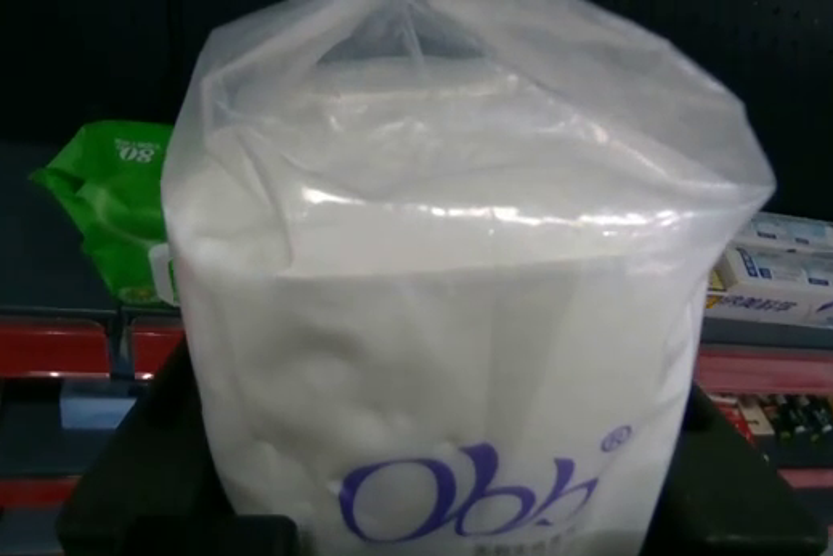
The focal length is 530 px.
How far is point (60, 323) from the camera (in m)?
0.322
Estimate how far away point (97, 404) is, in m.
0.661
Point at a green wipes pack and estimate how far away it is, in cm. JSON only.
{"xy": [100, 175], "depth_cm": 25.5}
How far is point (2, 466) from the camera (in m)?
0.636
